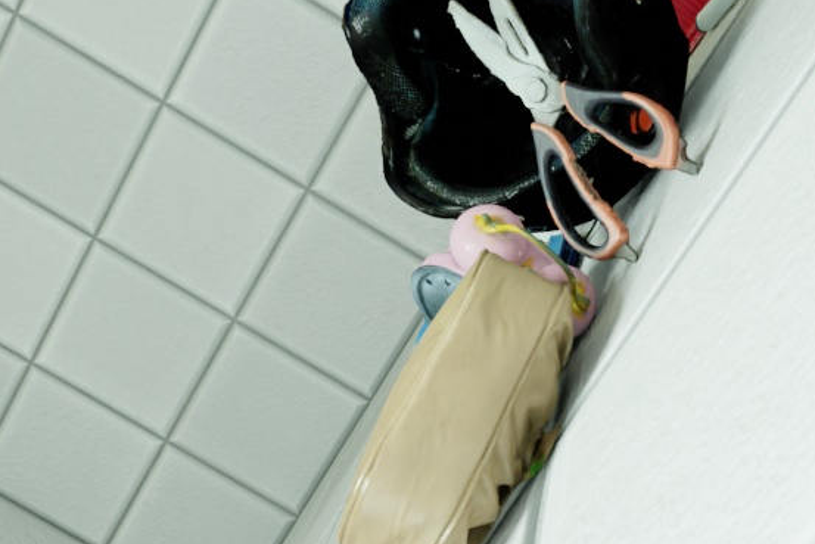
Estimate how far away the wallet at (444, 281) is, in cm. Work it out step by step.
Opposite edges: (414, 303), (562, 240)
Real size: about 13.4 cm
Size in the image = sqrt((562 - 414)^2 + (303 - 240)^2) = 161 px
Focal length: about 1350 px
Distance from the camera = focal length * real size / size in the image = 1350 * 13.4 / 161 = 112.4 cm
